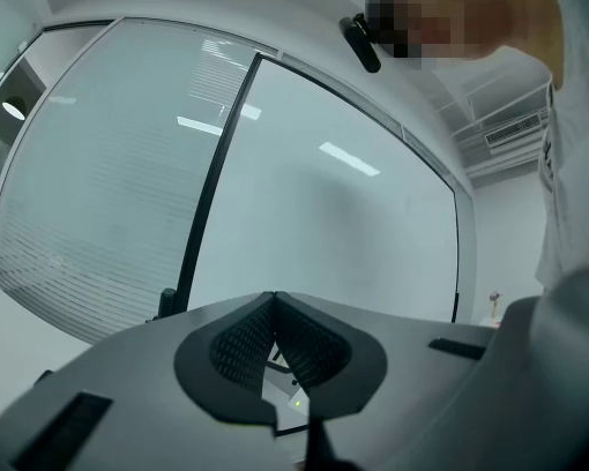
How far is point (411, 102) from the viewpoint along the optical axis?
1323 mm

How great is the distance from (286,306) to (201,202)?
21.6 cm

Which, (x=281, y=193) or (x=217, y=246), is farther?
(x=281, y=193)

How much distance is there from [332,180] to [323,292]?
0.232 metres

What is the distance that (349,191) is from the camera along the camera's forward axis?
1.265 ft

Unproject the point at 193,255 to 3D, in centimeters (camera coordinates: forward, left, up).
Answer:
(23.2, 14.7, -3.3)

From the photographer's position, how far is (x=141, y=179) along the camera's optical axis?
421 mm

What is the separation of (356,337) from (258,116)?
0.363m

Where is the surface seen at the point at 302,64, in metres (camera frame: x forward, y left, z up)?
(0.745, -0.075, 1.005)

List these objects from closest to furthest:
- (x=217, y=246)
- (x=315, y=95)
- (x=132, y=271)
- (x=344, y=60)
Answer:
1. (x=217, y=246)
2. (x=315, y=95)
3. (x=132, y=271)
4. (x=344, y=60)

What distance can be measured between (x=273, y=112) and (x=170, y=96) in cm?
54.8

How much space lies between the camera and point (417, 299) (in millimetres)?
527

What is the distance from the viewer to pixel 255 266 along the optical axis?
0.912 ft

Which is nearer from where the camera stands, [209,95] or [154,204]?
[154,204]

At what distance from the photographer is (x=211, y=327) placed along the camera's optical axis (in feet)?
0.221

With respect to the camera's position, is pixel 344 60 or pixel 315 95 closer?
pixel 315 95

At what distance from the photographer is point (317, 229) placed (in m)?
0.337

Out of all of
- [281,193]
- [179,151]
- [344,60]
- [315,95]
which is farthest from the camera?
[344,60]

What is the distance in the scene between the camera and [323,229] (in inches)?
13.59

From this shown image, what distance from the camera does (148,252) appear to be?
1.426 feet

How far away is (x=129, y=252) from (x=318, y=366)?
0.609m

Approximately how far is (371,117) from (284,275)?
0.538 meters

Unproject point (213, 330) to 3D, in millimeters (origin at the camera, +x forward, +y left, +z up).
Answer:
(65, 33, -41)
